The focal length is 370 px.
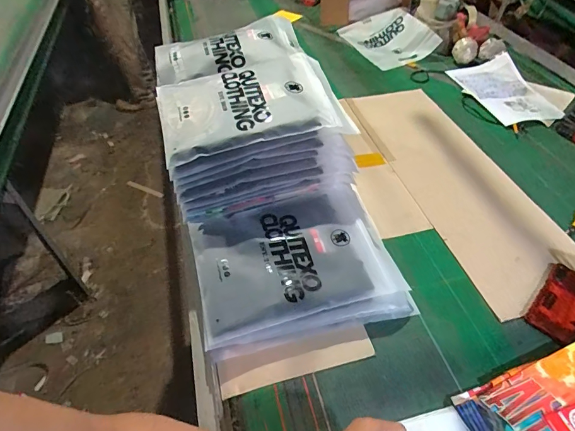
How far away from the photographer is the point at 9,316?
1.538 meters

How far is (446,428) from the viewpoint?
1.742 ft

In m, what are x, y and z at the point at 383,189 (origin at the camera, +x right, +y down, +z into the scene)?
(0.233, -0.064, 0.913)

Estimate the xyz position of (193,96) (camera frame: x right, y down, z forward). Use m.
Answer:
(-0.188, -0.238, 0.745)

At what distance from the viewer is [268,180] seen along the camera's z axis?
2.377 ft

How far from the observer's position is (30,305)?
5.101 ft

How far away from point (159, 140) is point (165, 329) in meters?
1.124

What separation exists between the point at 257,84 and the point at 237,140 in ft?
0.517

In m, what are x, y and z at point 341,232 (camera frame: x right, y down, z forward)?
(0.100, 0.031, 0.695)

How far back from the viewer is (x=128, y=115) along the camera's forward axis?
260.6 cm

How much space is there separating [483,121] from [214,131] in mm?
826

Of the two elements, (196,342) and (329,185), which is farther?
(329,185)

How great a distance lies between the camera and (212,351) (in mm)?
606

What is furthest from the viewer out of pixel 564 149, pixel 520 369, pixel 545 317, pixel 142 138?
pixel 142 138

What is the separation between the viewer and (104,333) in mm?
1535

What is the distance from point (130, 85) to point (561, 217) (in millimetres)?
2282

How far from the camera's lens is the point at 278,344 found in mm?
617

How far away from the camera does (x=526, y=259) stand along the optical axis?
751 millimetres

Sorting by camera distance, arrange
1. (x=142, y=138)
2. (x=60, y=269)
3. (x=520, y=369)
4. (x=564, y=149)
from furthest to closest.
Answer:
(x=142, y=138) → (x=60, y=269) → (x=564, y=149) → (x=520, y=369)

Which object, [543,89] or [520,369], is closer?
[520,369]

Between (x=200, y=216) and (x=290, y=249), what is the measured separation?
20.0 cm

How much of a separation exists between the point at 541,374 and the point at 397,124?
2.394 ft

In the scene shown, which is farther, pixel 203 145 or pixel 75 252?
pixel 75 252
